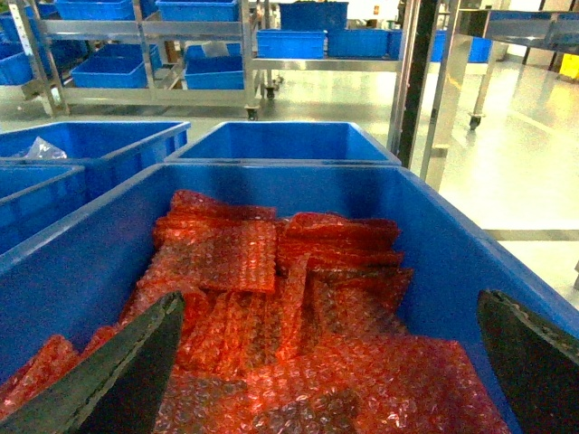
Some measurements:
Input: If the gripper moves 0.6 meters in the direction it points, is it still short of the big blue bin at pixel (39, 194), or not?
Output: no
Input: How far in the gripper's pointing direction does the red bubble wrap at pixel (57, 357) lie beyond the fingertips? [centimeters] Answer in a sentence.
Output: In the pointing direction, the distance still to close between the jaws and the red bubble wrap at pixel (57, 357) is 8.7 centimeters.
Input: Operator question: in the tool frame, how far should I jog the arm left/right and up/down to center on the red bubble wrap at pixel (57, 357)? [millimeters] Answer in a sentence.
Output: The sideways and vertical offset from the gripper's axis to the red bubble wrap at pixel (57, 357) is 170 millimeters to the left and 128 millimeters down.
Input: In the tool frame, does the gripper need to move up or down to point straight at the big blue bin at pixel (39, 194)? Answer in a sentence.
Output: In gripper coordinates, pointing straight at the big blue bin at pixel (39, 194) requires the gripper to move down.
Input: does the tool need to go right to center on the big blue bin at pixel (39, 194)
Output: no
